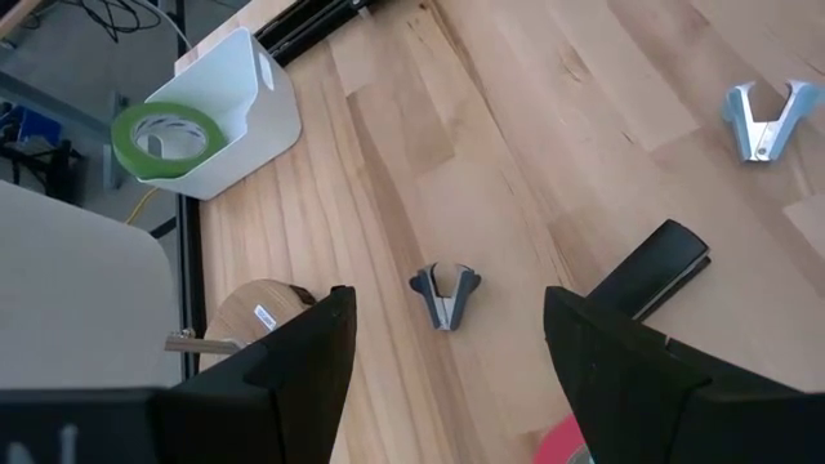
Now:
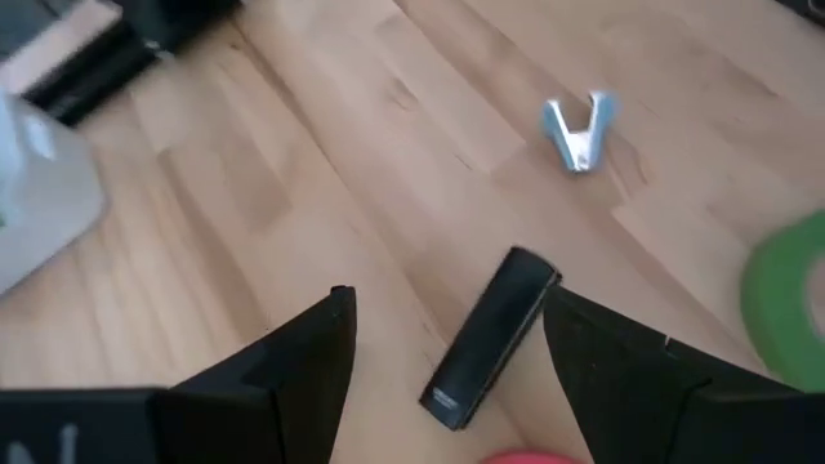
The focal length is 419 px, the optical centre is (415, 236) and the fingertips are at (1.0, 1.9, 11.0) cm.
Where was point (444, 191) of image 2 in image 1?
[602, 161]
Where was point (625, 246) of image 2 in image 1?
[791, 244]
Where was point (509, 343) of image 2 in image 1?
[644, 306]
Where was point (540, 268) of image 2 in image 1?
[691, 246]
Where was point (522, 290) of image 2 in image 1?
[666, 263]
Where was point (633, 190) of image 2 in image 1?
[817, 189]
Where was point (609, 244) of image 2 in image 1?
[771, 238]
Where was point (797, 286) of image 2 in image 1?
out of view
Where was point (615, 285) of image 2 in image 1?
[768, 279]
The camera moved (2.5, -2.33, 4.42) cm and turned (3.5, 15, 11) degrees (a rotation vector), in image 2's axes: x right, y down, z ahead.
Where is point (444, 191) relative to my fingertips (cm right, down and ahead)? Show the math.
In image 1: (602, 161)
Lens distortion: small, but the parallax is too slight for a reliable depth
Depth ≈ 32.4 cm
Right of the camera = (x - centre x) × depth / focal length = (444 - 415) × 32.4 / 419 = 2.2 cm
Down from the camera = (y - centre y) × depth / focal length = (191 - 236) × 32.4 / 419 = -3.5 cm
Offset = (right, down, depth) - fingertips = (2.2, -3.5, 32.4) - (1.0, 1.9, 11.0) = (1.2, -5.4, 21.4) cm
If I closed now, would that point be between the fingertips? no
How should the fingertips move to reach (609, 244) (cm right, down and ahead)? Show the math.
In image 1: (771, 238)
Lens distortion: small
Without the rotation = (771, 238) rotated by (-3.5, -15, -11) degrees = (611, 213)
Disparity in y = 213 - 244 = -31 px
Pixels from centre = 213 - 236 = -23 px
Depth = (focal length × move down - pixels from centre × move ahead) / disparity = (419 × (-2.33) - (-23) × 4.42) / (-31) = (-976.27 - (-101.66)) / (-31) = -874.61 / (-31) = 28.2 cm
Right of the camera = (x - centre x) × depth / focal length = (609 - 415) × 28.2 / 419 = 13.1 cm
Down from the camera = (y - centre y) × depth / focal length = (244 - 236) × 28.2 / 419 = 0.5 cm
Offset = (right, down, depth) - fingertips = (13.1, 0.5, 28.2) - (1.0, 1.9, 11.0) = (12.1, -1.4, 17.2) cm
If I closed now, would that point be between the fingertips? no
